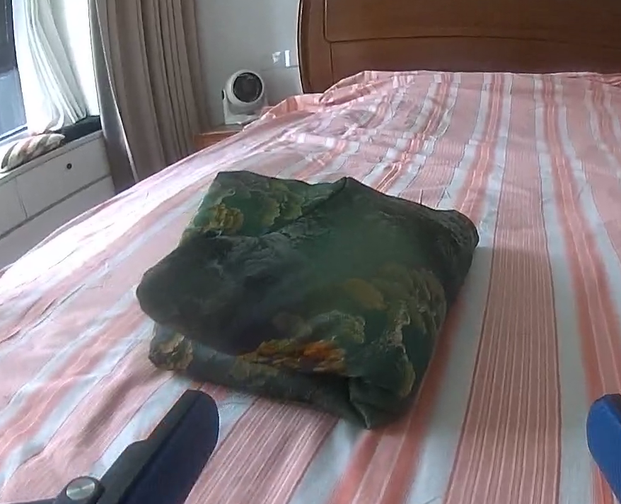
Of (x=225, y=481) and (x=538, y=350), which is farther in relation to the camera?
(x=538, y=350)

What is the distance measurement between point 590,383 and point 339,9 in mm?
1906

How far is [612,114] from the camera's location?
1.200 metres

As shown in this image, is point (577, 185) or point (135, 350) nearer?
point (135, 350)

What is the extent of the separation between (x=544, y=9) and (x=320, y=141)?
44.56 inches

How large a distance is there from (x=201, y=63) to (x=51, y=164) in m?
1.040

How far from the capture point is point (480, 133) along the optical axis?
1.142m

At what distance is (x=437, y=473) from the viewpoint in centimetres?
29.1

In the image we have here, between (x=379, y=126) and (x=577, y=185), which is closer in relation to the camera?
(x=577, y=185)

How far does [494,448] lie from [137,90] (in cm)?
216.0

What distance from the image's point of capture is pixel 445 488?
278mm

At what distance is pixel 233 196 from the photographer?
18.32 inches

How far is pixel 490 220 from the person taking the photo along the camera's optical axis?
661 millimetres

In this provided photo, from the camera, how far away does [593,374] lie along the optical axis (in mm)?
339

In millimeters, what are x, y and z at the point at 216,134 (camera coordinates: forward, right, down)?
(2112, -481, -578)

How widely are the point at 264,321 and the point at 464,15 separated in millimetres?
1703

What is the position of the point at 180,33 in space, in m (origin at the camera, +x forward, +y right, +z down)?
(2.075, -0.739, -1.147)

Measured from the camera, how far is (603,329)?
0.391 m

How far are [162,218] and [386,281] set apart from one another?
0.532m

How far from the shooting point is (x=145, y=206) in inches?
34.25

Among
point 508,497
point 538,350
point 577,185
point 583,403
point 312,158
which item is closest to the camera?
point 508,497

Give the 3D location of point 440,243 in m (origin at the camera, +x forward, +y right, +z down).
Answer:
(0.475, 0.144, -0.010)

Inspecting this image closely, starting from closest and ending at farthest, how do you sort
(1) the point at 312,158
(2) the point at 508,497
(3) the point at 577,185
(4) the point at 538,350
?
(2) the point at 508,497 < (4) the point at 538,350 < (3) the point at 577,185 < (1) the point at 312,158
